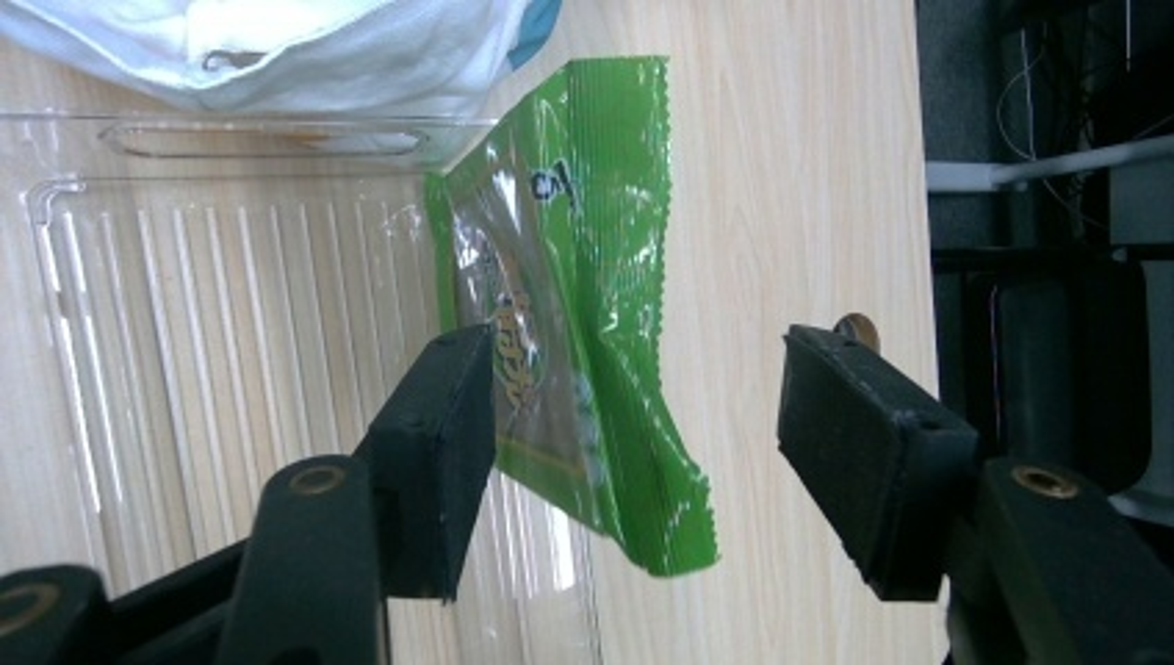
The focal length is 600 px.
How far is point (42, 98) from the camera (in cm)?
19.7
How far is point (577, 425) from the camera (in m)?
0.143
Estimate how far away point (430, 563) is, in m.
0.074
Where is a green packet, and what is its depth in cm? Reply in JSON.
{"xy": [549, 206], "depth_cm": 13.4}
